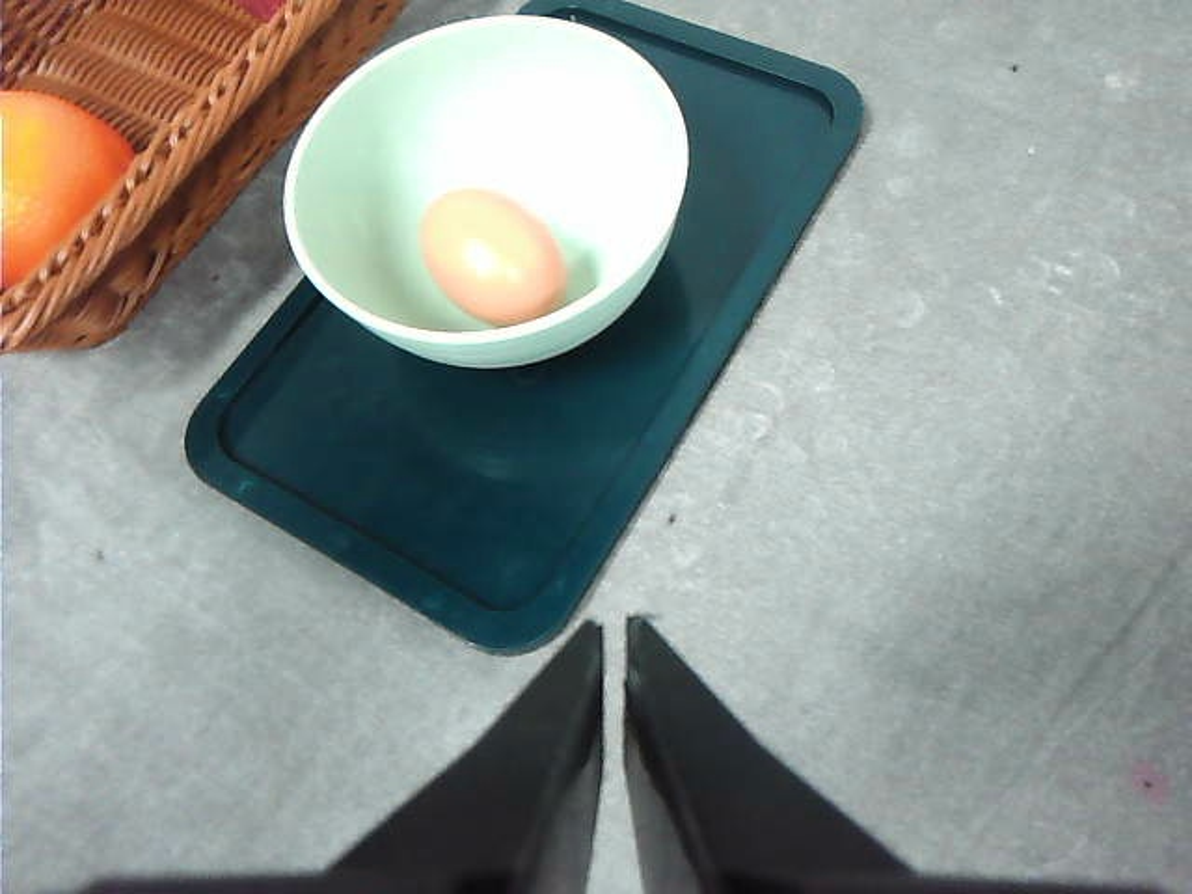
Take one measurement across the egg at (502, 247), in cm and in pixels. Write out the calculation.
Physical size ≈ 4.3 cm
Endpoints: (445, 295), (538, 218)
Size in pixels = √((538 − 445)² + (295 − 218)²) = 121 px
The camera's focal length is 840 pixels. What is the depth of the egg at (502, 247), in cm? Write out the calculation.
Depth = focal length × physical size / size in pixels = 840 × 4.3 / 121 = 29.9 cm
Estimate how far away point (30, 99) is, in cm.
30.4
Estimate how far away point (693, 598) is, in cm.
27.8
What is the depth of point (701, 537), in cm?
28.6
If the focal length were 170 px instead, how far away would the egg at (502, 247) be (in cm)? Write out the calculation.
Depth = focal length × physical size / size in pixels = 170 × 4.3 / 121 = 6.0 cm
